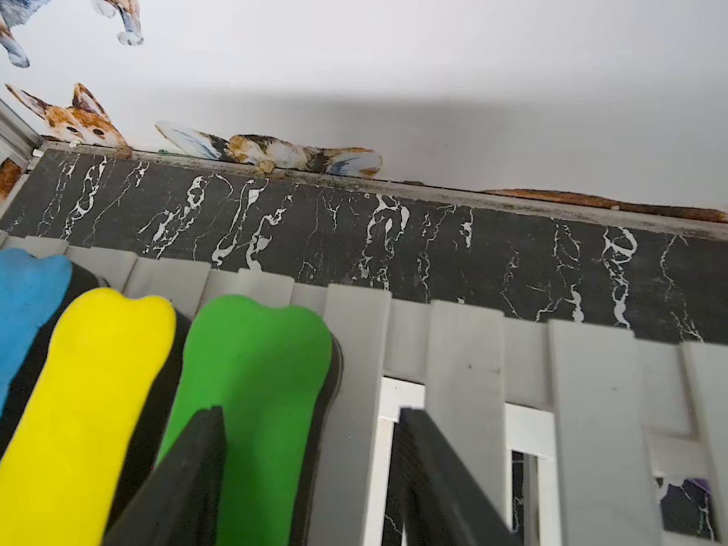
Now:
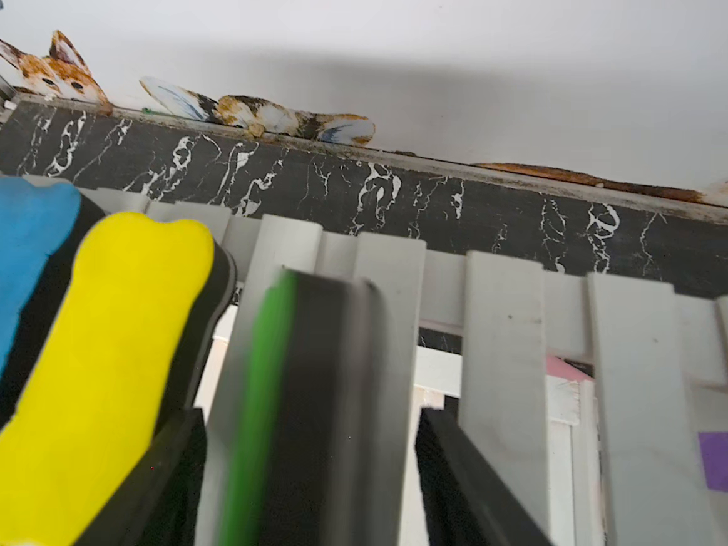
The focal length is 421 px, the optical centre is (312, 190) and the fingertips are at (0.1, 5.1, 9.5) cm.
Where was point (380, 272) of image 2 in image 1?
[345, 324]
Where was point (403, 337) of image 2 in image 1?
[365, 387]
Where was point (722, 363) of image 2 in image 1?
[685, 411]
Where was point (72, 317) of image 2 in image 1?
[46, 394]
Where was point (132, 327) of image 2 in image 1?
[97, 406]
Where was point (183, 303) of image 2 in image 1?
[144, 381]
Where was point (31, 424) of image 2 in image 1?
[3, 501]
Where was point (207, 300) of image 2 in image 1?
[168, 376]
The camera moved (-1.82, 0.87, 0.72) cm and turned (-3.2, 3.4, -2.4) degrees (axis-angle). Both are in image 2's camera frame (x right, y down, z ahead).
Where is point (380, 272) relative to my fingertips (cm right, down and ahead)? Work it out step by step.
In image 1: (345, 324)
Lens distortion: small
Without the rotation = (345, 324) rotated by (3.2, -3.4, 2.4) degrees = (315, 299)
Disparity in x = 315 - 380 = -65 px
Pixels from centre = 315 - 312 = 3 px
Depth = (focal length · move right - pixels from centre · move ahead) / disparity = (421 · (-1.82) - 3 · 0.72) / (-65) = (-766.22 - 2.16) / (-65) = -768.38 / (-65) = 11.8 cm
Right of the camera ≈ 1.9 cm
Down from the camera ≈ 2.1 cm
Offset = (right, down, depth) - fingertips = (1.9, 2.1, 11.8) - (0.1, 5.1, 9.5) = (1.8, -3.0, 2.3) cm
Would the fingertips close on that exact spot? no
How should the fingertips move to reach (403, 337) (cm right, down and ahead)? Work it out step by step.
In image 1: (365, 387)
Lens distortion: small
Without the rotation = (365, 387) rotated by (3.2, -3.4, 2.4) degrees = (331, 360)
Disparity in x = 331 - 403 = -72 px
Pixels from centre = 331 - 312 = 19 px
Depth = (focal length · move right - pixels from centre · move ahead) / disparity = (421 · (-1.82) - 19 · 0.72) / (-72) = (-766.22 - 13.68) / (-72) = -779.9 / (-72) = 10.8 cm
Right of the camera ≈ 2.3 cm
Down from the camera ≈ 3.5 cm
Offset = (right, down, depth) - fingertips = (2.3, 3.5, 10.8) - (0.1, 5.1, 9.5) = (2.2, -1.6, 1.3) cm
Would the fingertips close on that exact spot? no
